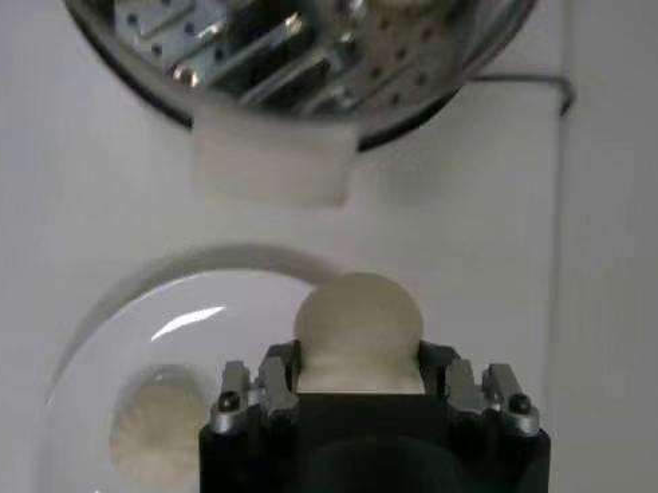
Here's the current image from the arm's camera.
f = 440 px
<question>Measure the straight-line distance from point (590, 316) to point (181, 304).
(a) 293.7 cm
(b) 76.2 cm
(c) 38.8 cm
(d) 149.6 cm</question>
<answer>(c) 38.8 cm</answer>
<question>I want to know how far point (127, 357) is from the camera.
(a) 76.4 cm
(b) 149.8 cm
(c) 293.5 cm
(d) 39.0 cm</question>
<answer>(d) 39.0 cm</answer>
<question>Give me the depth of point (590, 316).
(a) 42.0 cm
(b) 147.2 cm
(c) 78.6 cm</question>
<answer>(a) 42.0 cm</answer>
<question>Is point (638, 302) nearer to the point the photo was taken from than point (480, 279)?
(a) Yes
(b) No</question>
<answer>(a) Yes</answer>
